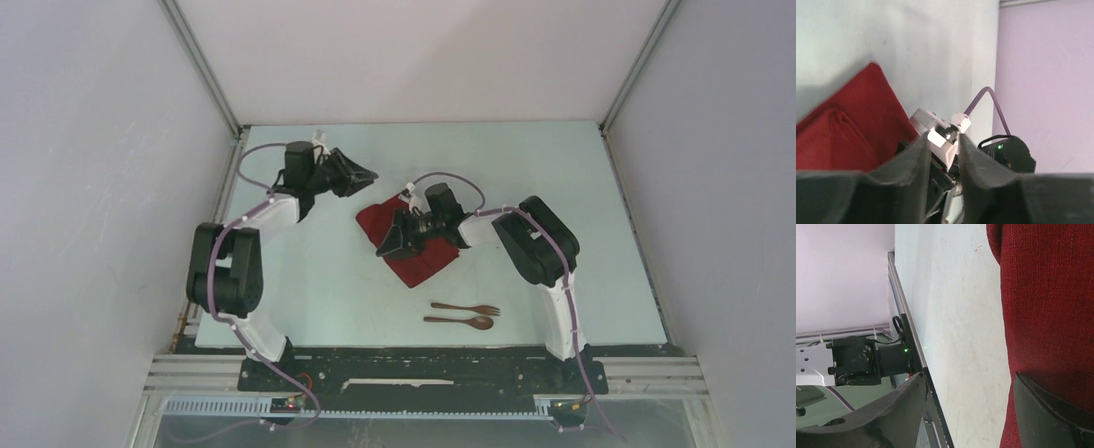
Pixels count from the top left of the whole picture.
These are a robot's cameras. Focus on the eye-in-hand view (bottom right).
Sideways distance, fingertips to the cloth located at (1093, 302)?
Roughly 51 mm right for the cloth located at (1093, 302).

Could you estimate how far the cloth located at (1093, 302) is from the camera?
About 92 mm.

